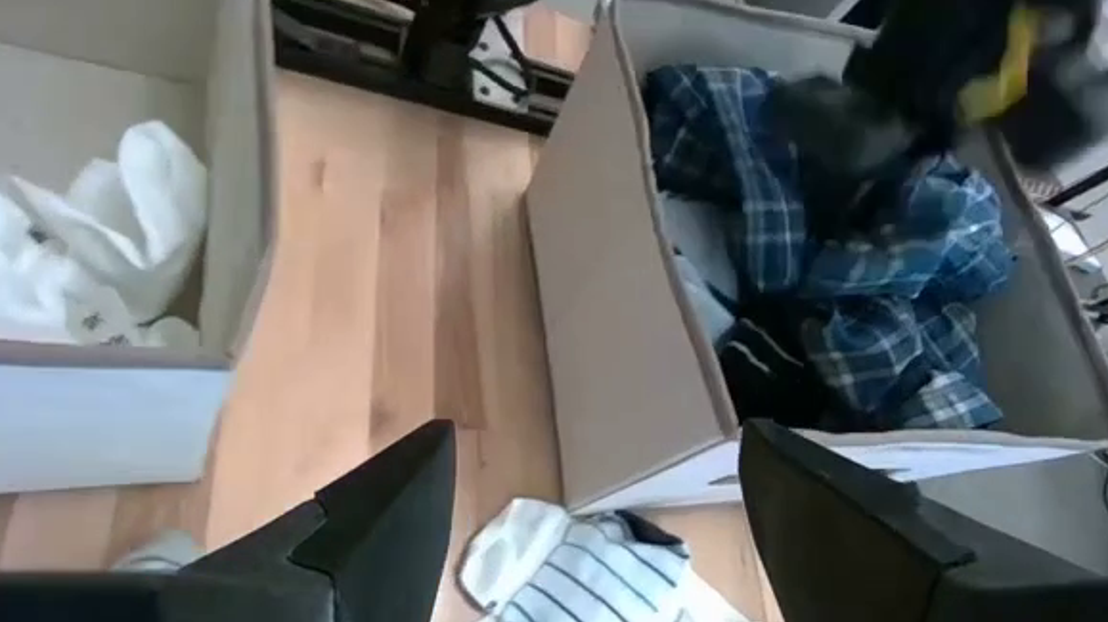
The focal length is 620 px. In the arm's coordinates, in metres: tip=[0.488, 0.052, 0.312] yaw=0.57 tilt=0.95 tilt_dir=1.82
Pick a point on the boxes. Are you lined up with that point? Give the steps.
Boxes: at (601, 282)
Where the gripper would land if lowered straight down: (336, 618)
Offset right in the image: about 0.112 m
Offset up in the image: about 0.182 m
Image right, in the arm's axes = (cos(yaw), sin(yaw)) = (cos(0.57), sin(0.57)) = (0.842, 0.540)
Image up, in the arm's axes = (-sin(yaw), cos(yaw)) = (-0.540, 0.842)
Move = offset right * image right + offset up * image up = 0.112 * (0.842, 0.540) + 0.182 * (-0.540, 0.842) = (-0.004, 0.214) m
New position = tip + move = (0.488, 0.052) + (-0.004, 0.214) = (0.484, 0.266) m
Distance to move = sqrt((-0.004)^2 + 0.214^2) = 0.214 m
Lined up (within 0.02 m)? 0.214 >= 0.02, so no
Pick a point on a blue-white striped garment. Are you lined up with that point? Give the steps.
Blue-white striped garment: at (575, 580)
Where the gripper would land if lowered straight down: (336, 618)
Offset right in the image: about 0.143 m
Offset up in the image: about 0.026 m
Image right, in the arm's axes = (cos(yaw), sin(yaw)) = (cos(0.57), sin(0.57)) = (0.842, 0.540)
Image up, in the arm's axes = (-sin(yaw), cos(yaw)) = (-0.540, 0.842)
Move = offset right * image right + offset up * image up = 0.143 * (0.842, 0.540) + 0.026 * (-0.540, 0.842) = (0.106, 0.099) m
New position = tip + move = (0.488, 0.052) + (0.106, 0.099) = (0.594, 0.151) m
Distance to move = sqrt(0.106^2 + 0.099^2) = 0.145 m
Lined up (within 0.02 m)? 0.145 >= 0.02, so no
